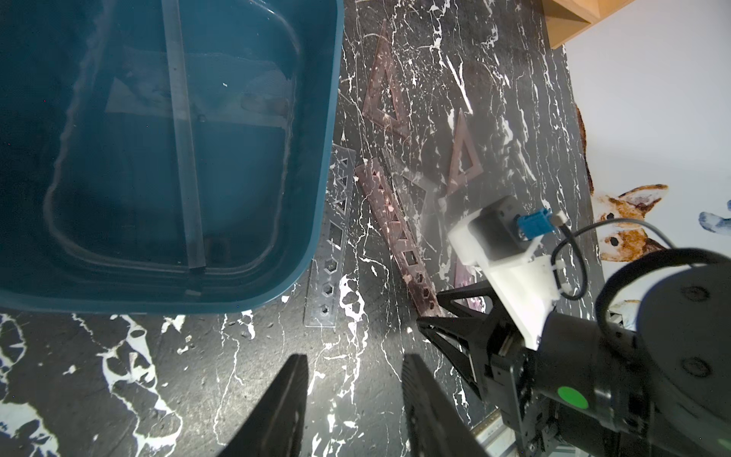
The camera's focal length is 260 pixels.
State whether the teal storage box at pixel 308,189 appears to the right or left of the fingertips in the image.
left

To reach the reddish ruler at pixel 397,234, which is stationary, would the teal storage box at pixel 308,189 move closer to the camera or farther from the camera?
farther

Going sideways, which direction moves the gripper toward the reddish ruler at pixel 397,234: right or left?
right

Which vertical direction in the image should the gripper move in to avoid contact with the teal storage box at pixel 308,189?
down

